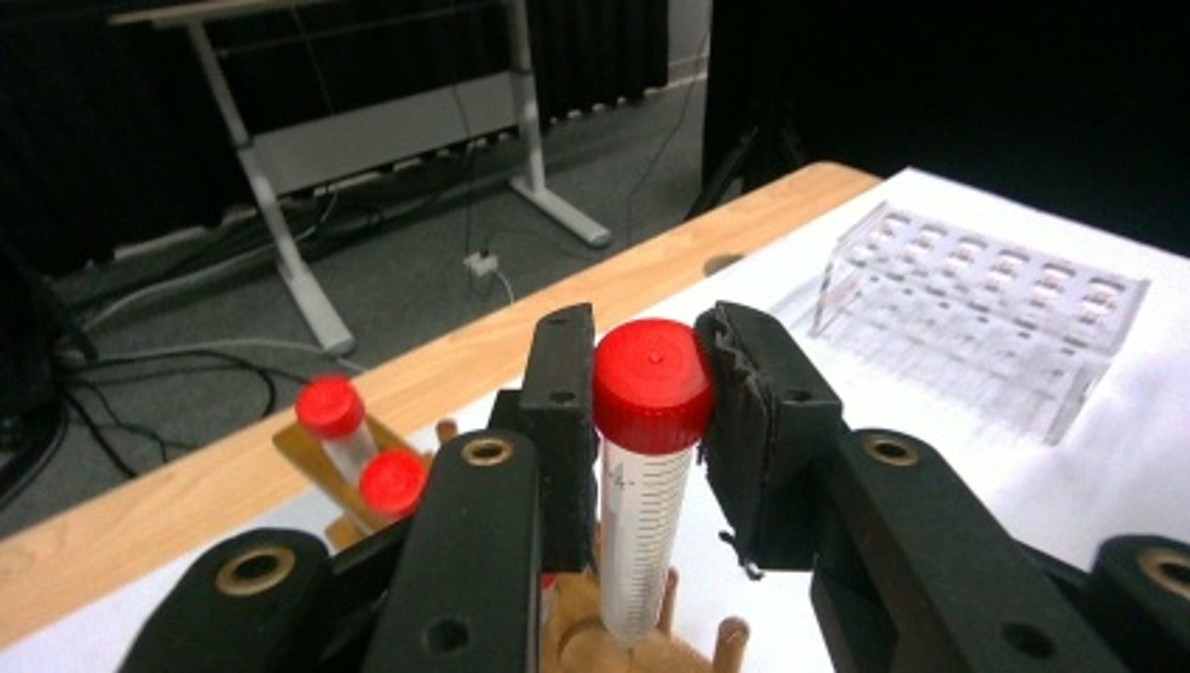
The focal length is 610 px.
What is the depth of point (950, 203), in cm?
56.5
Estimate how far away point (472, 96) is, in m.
1.696
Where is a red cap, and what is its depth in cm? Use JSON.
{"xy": [655, 396], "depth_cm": 8.5}
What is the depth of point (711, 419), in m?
0.091
